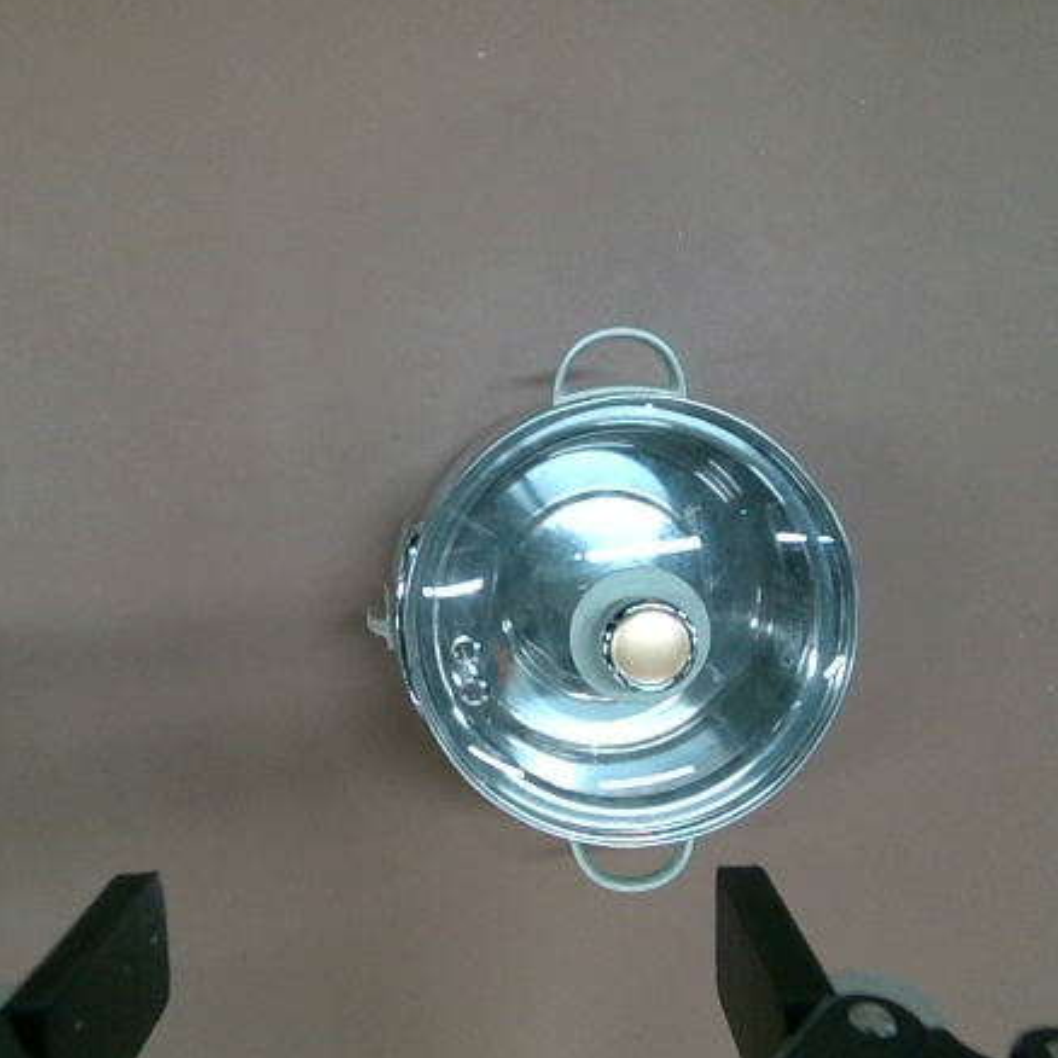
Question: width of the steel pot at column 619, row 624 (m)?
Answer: 0.243 metres

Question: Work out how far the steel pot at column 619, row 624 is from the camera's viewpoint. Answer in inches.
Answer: I'd say 17.5 inches.

